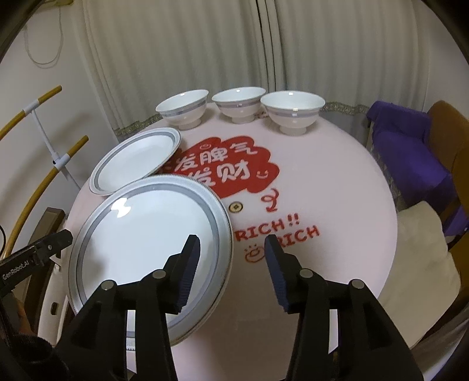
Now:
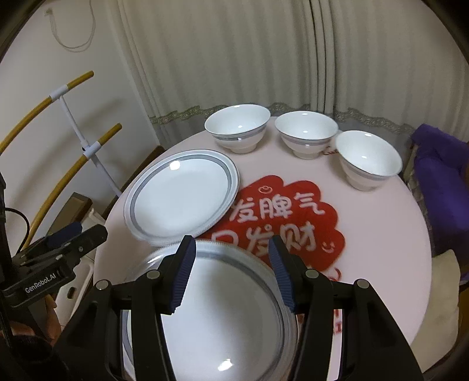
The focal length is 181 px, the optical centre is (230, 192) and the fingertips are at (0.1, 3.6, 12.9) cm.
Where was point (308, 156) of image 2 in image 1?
[244, 120]
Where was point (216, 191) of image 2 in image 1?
[163, 152]
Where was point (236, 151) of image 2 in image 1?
[183, 127]
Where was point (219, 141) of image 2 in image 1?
[167, 121]
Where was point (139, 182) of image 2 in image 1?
[102, 162]
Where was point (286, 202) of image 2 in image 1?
[223, 151]
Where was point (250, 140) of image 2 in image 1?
[193, 114]
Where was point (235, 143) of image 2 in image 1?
[180, 119]
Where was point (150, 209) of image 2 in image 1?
[110, 180]
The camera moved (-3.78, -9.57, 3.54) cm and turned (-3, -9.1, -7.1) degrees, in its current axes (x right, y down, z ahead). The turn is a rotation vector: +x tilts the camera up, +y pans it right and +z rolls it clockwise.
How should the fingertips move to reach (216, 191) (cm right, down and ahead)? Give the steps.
Same point in image 1: (163, 152)
Lens distortion: small
With the camera's turn undone = (163, 152) rotated by (3, 9.1, 7.1) degrees = (199, 138)
Disparity in y = 138 - 191 = -53 px
Pixels from centre = 138 - 192 = -54 px
Depth = (focal length × move down - pixels from centre × move ahead) / disparity = (181 × (-9.57) - (-54) × 3.54) / (-53) = (-1732.17 - (-191.16)) / (-53) = -1541.01 / (-53) = 29.1 cm
Right of the camera = (x - centre x) × depth / focal length = (216 - 230) × 29.1 / 181 = -2.3 cm
Down from the camera = (y - centre y) × depth / focal length = (191 - 192) × 29.1 / 181 = -0.2 cm
Offset = (right, down, depth) - fingertips = (-2.3, -0.2, 29.1) - (0.1, 3.6, 12.9) = (-2.4, -3.8, 16.2) cm
Would closing now pinch that exact spot? no
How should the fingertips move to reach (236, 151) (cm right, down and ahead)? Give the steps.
Same point in image 1: (183, 127)
Lens distortion: too large to triangulate
Depth ≈ 34.8 cm
Right of the camera = (x - centre x) × depth / focal length = (236 - 230) × 34.8 / 181 = 1.2 cm
Down from the camera = (y - centre y) × depth / focal length = (151 - 192) × 34.8 / 181 = -7.9 cm
Offset = (right, down, depth) - fingertips = (1.2, -7.9, 34.8) - (0.1, 3.6, 12.9) = (1.1, -11.5, 21.9) cm
Would closing now pinch that exact spot? no
